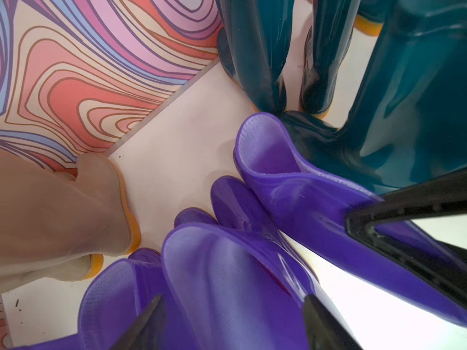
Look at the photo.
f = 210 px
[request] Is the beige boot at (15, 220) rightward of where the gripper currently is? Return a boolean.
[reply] false
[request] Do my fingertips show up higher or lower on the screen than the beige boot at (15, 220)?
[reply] lower
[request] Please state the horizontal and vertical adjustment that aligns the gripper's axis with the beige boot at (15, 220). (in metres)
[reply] left 0.240, down 0.048
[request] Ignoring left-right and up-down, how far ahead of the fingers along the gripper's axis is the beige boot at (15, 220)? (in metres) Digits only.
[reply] 0.132
